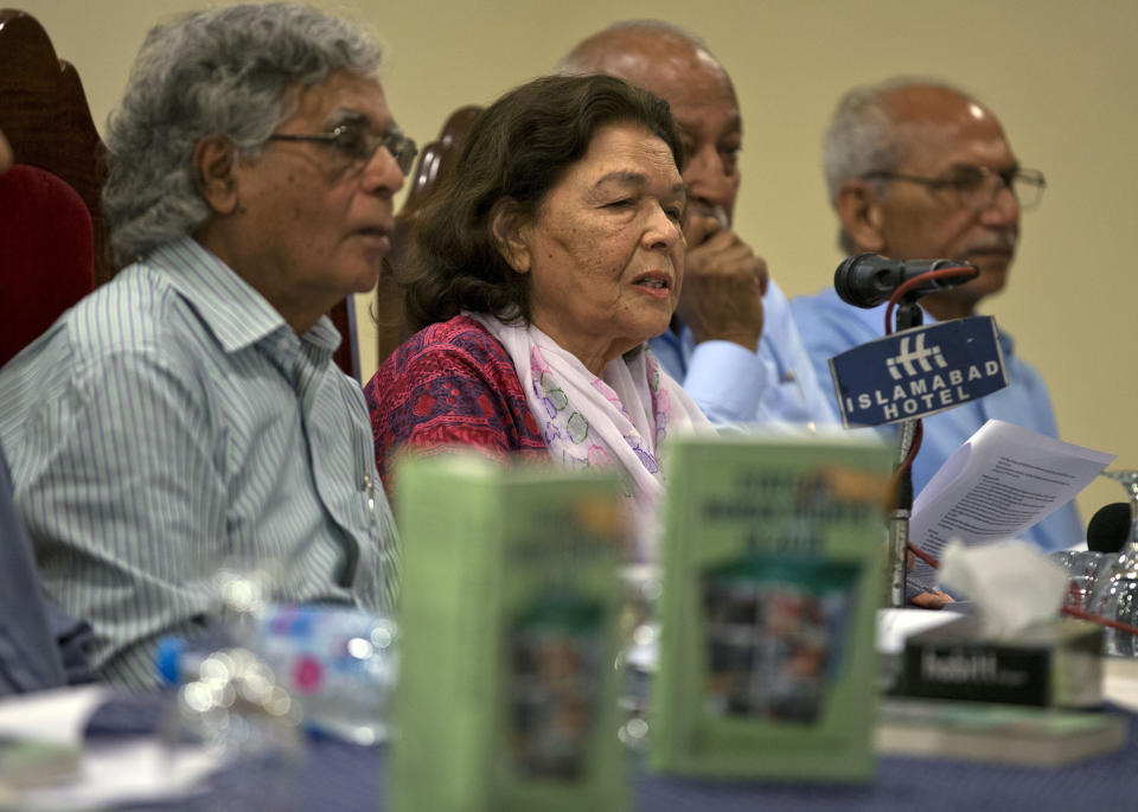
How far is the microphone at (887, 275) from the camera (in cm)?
332.8
